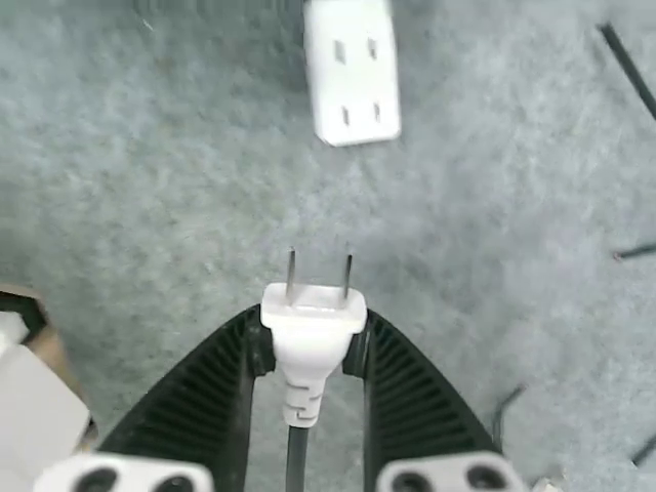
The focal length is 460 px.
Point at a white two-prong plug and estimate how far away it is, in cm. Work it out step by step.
Pixel: (313, 320)
Edges: (274, 345), (364, 324)
Span in the image = sqrt((364 - 274)**2 + (345 - 324)**2) = 92 px
Real span ~ 2.4 cm
Distance from the camera = focal length * real span / span in the image = 460 * 2.4 / 92 = 12.0 cm
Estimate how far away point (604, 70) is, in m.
0.198
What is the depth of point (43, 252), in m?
0.184
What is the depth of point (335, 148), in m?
0.190
